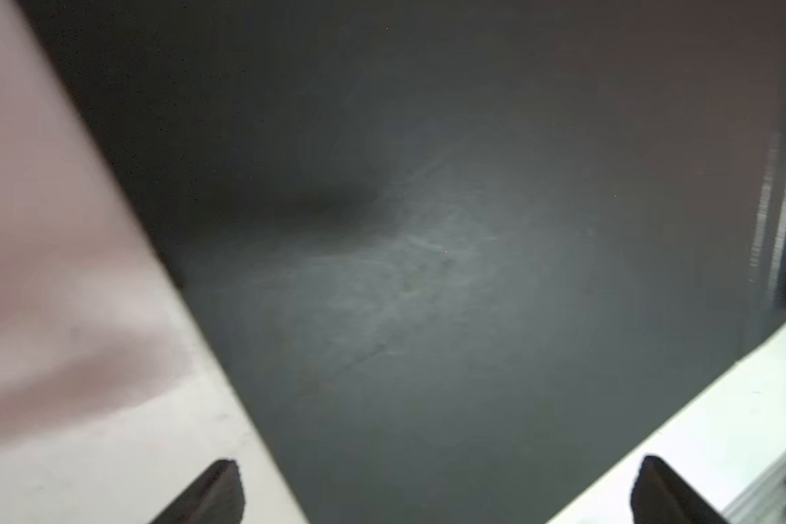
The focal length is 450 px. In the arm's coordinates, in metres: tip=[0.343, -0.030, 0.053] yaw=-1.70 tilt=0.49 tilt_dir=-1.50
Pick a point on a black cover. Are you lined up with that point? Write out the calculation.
Black cover: pixel (437, 73)
Where the gripper would land: (353, 373)
Offset right in the image: about 0.024 m
Offset up in the image: about 0.076 m
Image right, in the arm's axes = (cos(yaw), sin(yaw)) = (cos(-1.70), sin(-1.70)) = (-0.129, -0.992)
Image up, in the arm's axes = (-sin(yaw), cos(yaw)) = (0.992, -0.129)
Move = offset right * image right + offset up * image up = 0.024 * (-0.129, -0.992) + 0.076 * (0.992, -0.129) = (0.072, -0.034) m
New position = tip + move = (0.343, -0.030) + (0.072, -0.034) = (0.415, -0.064) m
Distance to move = sqrt(0.072^2 + (-0.034)^2) = 0.080 m
Lined up (within 0.02 m)? 0.080 >= 0.02, so no
